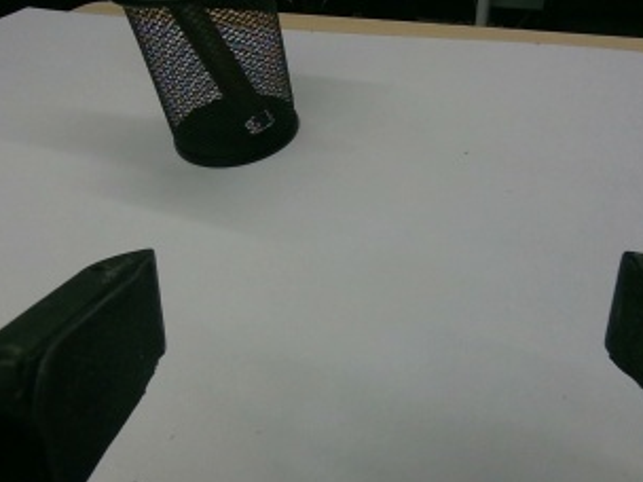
Let me know the depth of point (301, 248). Use mm. Reply in plain English. -> Depth: 225 mm.
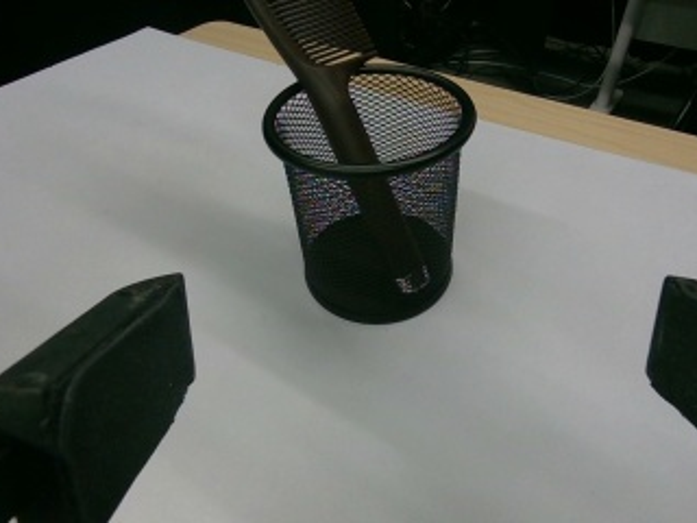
Let me know the depth of point (456, 334). Use mm. Reply in plain English. -> Depth: 234 mm.
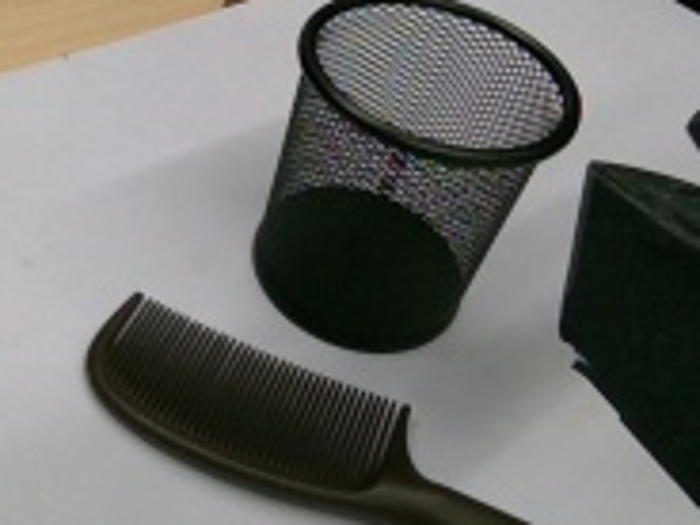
Let me know the depth of point (165, 77). Use mm. Reply in plain English. -> Depth: 389 mm.
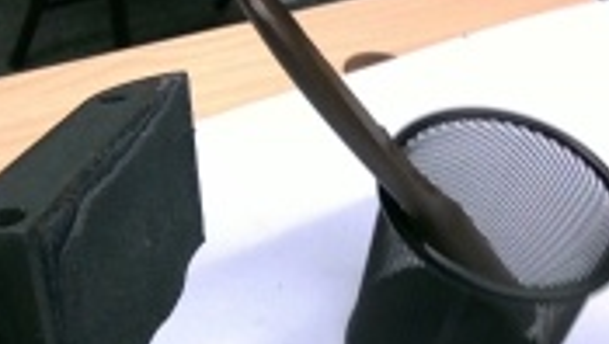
Let me know the depth of point (429, 241). Use mm. Reply in plain English. -> Depth: 240 mm.
